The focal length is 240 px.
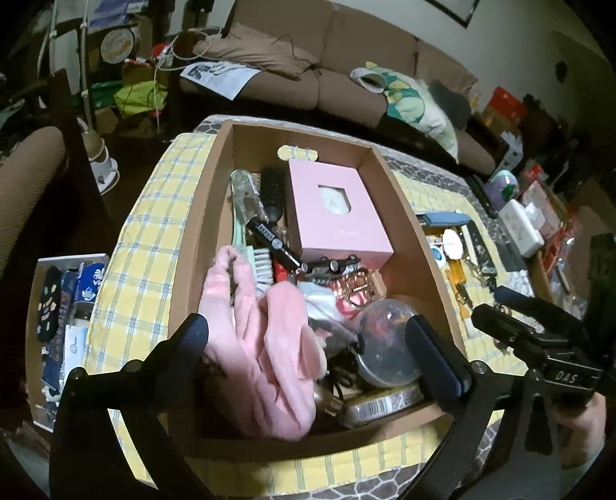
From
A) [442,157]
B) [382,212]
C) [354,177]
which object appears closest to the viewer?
[382,212]

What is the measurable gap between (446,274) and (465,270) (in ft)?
0.203

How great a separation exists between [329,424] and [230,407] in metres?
0.090

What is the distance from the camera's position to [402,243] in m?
0.255

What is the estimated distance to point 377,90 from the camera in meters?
0.948

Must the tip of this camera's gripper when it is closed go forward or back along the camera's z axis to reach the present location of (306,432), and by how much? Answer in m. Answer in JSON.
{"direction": "back", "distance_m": 0.020}

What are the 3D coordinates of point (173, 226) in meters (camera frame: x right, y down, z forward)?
(-0.164, -0.027, 0.260)

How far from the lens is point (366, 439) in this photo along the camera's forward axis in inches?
4.35

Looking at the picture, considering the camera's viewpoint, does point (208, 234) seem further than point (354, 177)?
No

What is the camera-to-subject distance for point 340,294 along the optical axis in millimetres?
217

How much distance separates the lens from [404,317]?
20.4 centimetres

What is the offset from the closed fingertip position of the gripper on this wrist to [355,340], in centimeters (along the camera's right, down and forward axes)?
(3.6, 3.2, 3.0)

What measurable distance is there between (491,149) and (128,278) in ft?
6.129

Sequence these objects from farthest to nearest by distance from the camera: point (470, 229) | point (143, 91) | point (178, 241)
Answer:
point (143, 91) → point (470, 229) → point (178, 241)

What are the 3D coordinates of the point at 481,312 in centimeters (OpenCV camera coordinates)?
(11.9, 4.3, 12.6)

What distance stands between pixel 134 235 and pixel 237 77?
2.638 feet

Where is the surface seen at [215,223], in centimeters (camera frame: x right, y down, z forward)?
(-9.7, -2.7, 24.2)

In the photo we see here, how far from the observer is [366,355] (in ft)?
0.561

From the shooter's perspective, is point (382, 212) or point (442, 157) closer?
point (382, 212)

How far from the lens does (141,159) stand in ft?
2.766

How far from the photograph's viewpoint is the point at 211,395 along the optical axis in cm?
12.4

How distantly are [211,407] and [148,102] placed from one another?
46.84 inches

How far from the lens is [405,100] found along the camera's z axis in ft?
2.662

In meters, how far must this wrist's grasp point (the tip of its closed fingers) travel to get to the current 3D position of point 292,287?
0.039

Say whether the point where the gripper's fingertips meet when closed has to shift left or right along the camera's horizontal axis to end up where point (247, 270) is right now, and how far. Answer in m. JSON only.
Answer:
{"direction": "left", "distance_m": 0.049}

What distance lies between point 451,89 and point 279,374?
5.971 ft

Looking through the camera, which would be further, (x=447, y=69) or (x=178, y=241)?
(x=447, y=69)
